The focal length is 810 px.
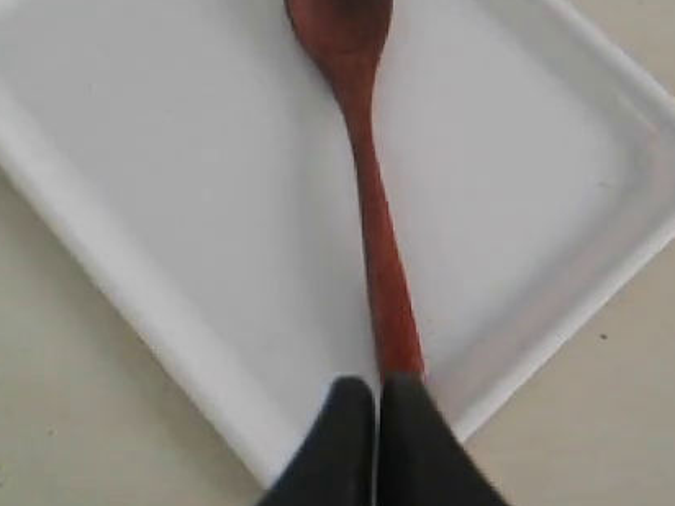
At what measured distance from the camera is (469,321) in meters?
0.285

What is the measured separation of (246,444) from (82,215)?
0.103 metres

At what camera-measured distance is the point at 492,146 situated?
0.300 metres

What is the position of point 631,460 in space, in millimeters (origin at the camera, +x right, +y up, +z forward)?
(98, -69, 269)

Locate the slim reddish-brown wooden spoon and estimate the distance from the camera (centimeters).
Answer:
[369, 172], 29.8 centimeters

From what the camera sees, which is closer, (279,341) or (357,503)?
(357,503)

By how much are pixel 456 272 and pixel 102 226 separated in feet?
0.427

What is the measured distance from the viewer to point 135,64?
1.054 feet

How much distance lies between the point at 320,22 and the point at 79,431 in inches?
6.74

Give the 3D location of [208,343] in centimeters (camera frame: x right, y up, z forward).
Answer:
(-4.5, -3.1, 28.7)

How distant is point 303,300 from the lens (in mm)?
292

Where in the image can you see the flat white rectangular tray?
[72, 107]

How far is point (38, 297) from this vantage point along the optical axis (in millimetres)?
302

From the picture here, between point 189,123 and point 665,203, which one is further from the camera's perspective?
point 189,123

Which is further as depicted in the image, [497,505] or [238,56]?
[238,56]

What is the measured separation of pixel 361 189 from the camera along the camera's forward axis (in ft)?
0.976

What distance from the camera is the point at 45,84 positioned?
1.057 ft

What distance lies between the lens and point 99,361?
0.294m

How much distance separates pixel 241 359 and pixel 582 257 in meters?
0.126
